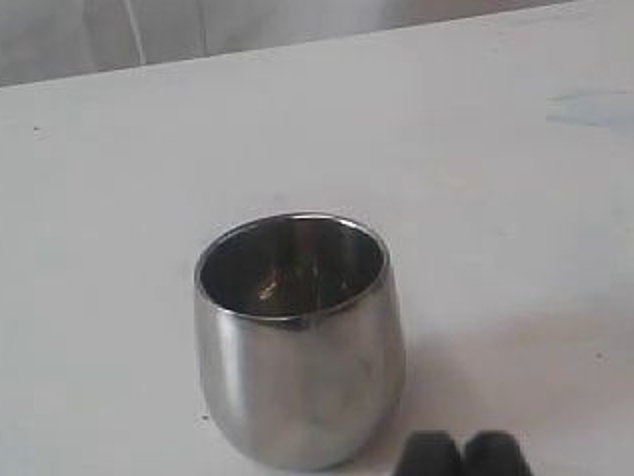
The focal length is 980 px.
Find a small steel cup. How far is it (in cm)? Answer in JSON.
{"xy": [301, 347], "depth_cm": 31.5}
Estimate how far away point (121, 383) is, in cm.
39.7
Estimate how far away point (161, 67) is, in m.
0.70
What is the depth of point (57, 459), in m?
0.36
